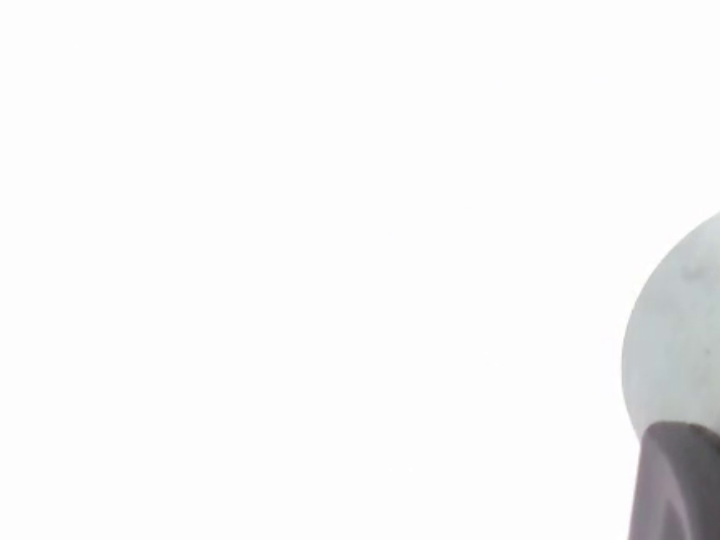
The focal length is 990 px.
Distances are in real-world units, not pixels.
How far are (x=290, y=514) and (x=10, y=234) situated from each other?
0.219 metres

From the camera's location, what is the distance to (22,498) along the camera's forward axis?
0.469 metres

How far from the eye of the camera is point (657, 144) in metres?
0.528

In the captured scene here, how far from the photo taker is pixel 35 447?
1.525 ft

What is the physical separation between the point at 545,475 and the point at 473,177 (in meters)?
0.201

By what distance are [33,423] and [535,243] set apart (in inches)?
10.68

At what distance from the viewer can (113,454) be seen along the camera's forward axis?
487 millimetres

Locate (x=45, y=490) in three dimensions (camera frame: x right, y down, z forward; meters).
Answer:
(-0.149, 0.104, 0.473)

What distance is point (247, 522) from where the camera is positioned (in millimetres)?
537

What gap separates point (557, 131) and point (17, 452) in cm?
30.5

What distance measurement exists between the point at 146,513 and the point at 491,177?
24.6 cm

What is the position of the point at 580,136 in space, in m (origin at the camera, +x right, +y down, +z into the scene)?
(0.113, -0.069, 0.514)

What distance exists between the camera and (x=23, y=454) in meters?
0.463

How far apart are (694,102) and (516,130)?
96 mm

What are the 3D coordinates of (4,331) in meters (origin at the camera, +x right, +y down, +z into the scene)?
(-0.158, 0.027, 0.442)

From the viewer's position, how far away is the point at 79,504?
48.6cm

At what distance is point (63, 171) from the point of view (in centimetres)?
43.5

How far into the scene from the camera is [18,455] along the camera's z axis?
1.513 feet
